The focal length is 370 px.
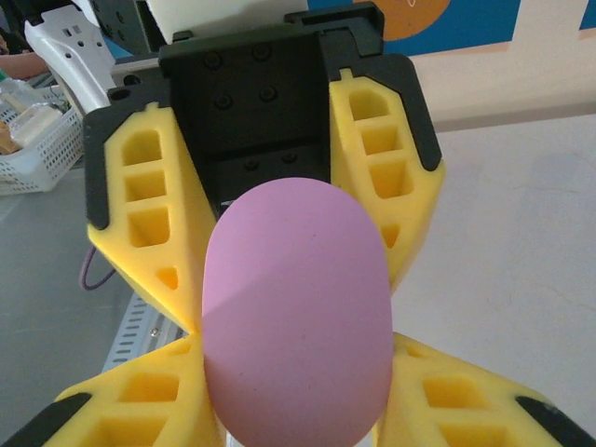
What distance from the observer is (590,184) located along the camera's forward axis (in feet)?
1.72

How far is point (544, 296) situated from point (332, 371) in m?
0.43

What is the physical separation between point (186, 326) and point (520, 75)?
787 millimetres

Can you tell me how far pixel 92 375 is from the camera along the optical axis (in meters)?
0.42

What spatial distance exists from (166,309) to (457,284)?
41.8 centimetres

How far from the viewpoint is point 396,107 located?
102mm

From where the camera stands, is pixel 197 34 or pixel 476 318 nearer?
pixel 197 34

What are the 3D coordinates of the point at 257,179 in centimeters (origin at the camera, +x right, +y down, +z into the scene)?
(-1.5, -1.8, 14.6)

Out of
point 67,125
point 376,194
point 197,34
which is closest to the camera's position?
point 376,194

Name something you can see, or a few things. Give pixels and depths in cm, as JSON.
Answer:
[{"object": "white basket", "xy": [37, 130], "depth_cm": 76.4}]

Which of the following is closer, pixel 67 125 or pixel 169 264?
pixel 169 264

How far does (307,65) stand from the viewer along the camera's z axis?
0.400 feet

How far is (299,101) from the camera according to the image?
0.13m

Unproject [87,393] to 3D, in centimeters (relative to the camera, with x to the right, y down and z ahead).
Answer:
(-3.7, 3.0, 6.3)

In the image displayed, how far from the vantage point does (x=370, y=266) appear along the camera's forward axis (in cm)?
7.7

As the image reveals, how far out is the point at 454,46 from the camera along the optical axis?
2.077 feet

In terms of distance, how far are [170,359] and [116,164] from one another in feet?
0.18

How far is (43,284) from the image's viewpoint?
54.8 centimetres
